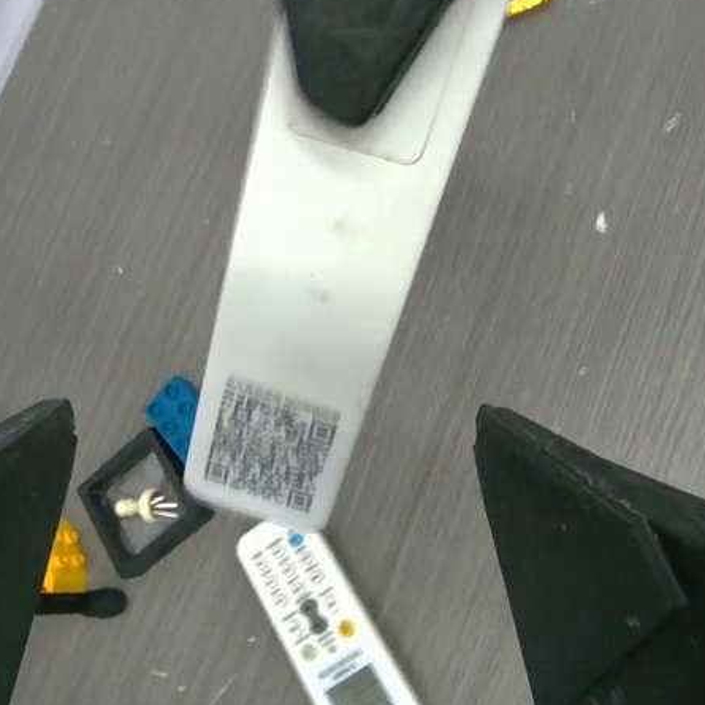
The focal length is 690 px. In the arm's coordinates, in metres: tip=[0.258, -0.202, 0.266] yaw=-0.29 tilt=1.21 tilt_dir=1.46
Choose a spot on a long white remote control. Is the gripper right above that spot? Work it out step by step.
Long white remote control: pixel (342, 663)
Where the gripper would land: (479, 489)
Gap right in the picture ≈ -0.073 m
Gap up in the picture ≈ -0.088 m
Picture right, in the arm's axes = (cos(yaw), sin(yaw)) = (cos(-0.29), sin(-0.29)) = (0.958, -0.286)
Picture up, in the arm's axes = (-sin(yaw), cos(yaw)) = (0.286, 0.958)
Move = gap right × picture right + gap up × picture up = -0.073 × (0.958, -0.286) + (-0.088) × (0.286, 0.958) = (-0.095, -0.063) m
New position = tip + move = (0.258, -0.202) + (-0.095, -0.063) = (0.163, -0.265) m
Distance to move = √((-0.095)² + (-0.063)²) = 0.114 m
Lined up (within 0.02 m)? 0.114 ≥ 0.02, so no
